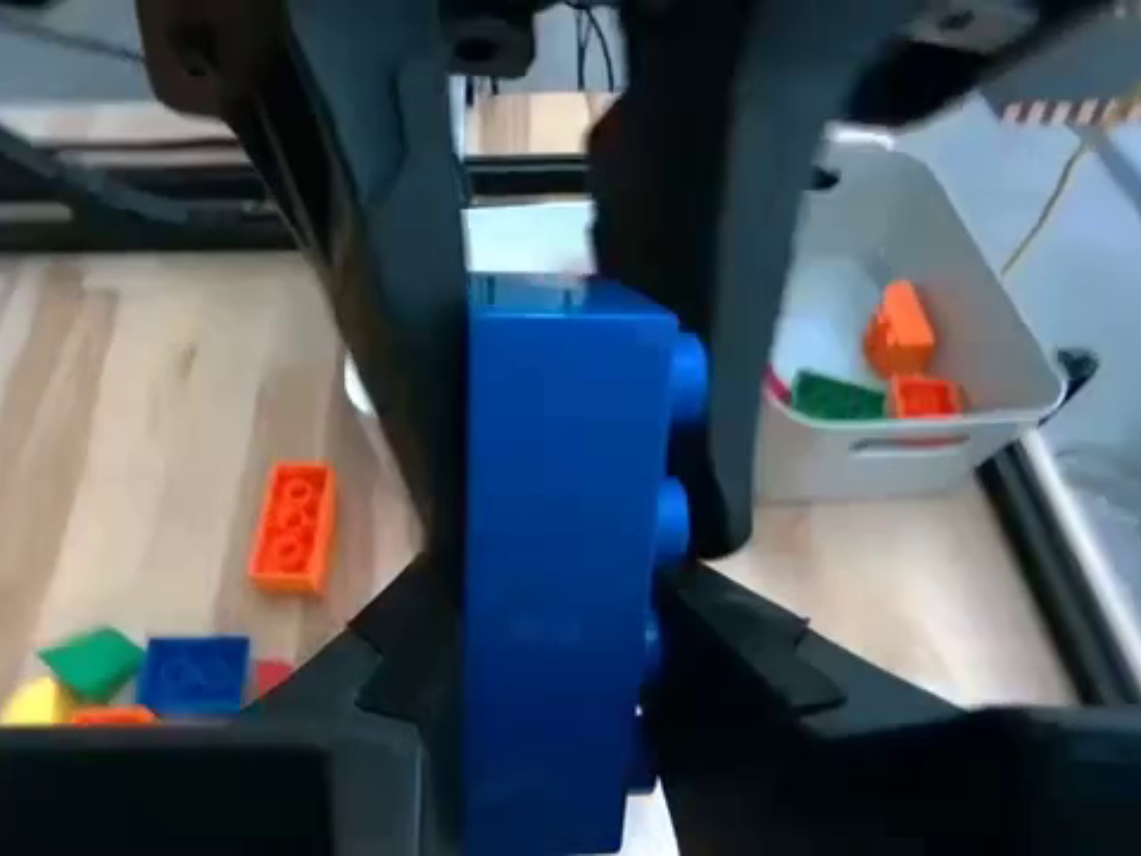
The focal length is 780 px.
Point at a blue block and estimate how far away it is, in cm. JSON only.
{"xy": [191, 685], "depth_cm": 33.7}
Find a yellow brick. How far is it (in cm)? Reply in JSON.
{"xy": [36, 705], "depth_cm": 32.3}
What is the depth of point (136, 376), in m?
0.463
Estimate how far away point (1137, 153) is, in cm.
197.9
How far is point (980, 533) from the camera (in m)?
0.397
